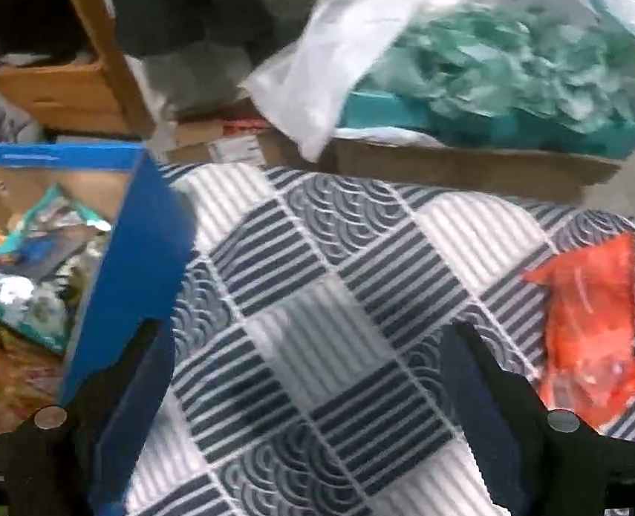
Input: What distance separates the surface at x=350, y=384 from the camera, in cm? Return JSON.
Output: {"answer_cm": 30.0}
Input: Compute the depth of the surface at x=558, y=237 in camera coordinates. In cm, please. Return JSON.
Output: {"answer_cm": 31.8}
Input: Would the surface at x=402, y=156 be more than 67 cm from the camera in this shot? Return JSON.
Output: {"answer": false}
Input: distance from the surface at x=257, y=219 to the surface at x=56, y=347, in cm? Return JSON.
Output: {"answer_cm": 17.4}
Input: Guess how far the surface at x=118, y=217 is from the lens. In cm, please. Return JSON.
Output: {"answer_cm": 24.0}
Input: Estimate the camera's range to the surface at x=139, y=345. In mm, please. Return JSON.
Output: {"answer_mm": 101}
